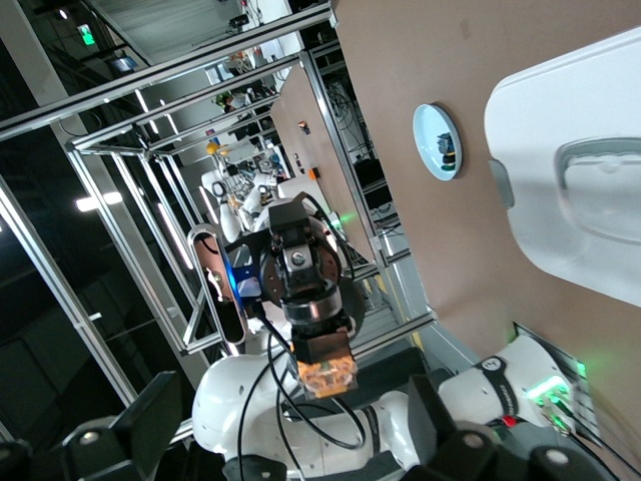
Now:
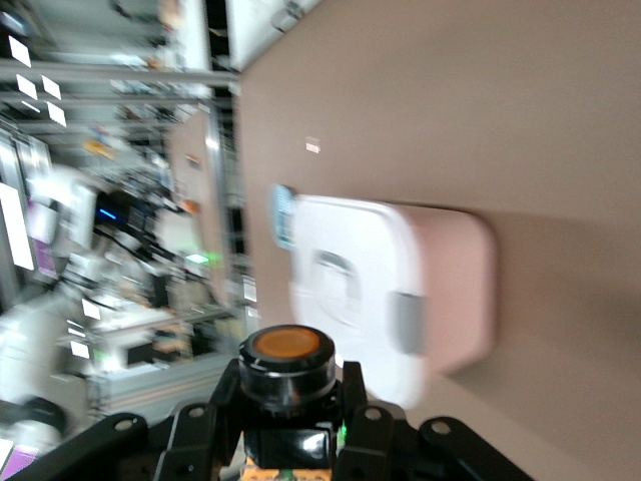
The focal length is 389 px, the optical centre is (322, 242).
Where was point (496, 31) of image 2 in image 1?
out of view
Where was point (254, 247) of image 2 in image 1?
[396, 193]
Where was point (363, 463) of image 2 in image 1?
on the gripper
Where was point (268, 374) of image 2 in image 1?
moved
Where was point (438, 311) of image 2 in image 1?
out of view
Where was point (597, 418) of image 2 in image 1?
out of view
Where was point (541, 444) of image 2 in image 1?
out of view
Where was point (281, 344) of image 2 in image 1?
moved
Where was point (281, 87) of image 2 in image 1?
out of view
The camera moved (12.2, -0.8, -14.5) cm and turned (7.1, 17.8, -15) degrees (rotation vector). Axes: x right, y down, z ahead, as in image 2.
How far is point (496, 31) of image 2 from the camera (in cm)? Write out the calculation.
In image 1: out of view, so can't triangulate
Estimated depth ~ 42.6 cm
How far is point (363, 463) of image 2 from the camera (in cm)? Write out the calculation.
In image 1: it moves with the camera, so can't triangulate
Estimated depth ~ 8.9 cm
